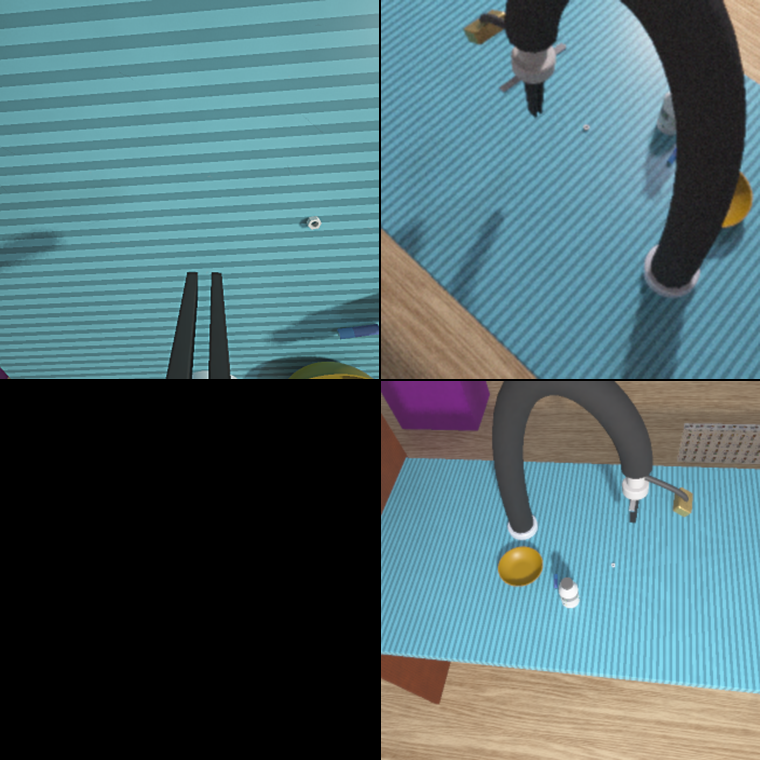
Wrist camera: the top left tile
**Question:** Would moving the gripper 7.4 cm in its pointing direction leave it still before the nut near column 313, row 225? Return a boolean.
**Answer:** True

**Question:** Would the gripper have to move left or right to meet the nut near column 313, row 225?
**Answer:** Right, I think.

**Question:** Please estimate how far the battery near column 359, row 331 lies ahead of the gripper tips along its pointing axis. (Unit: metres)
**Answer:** 0.092 m more.

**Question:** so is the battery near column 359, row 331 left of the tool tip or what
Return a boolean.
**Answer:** False

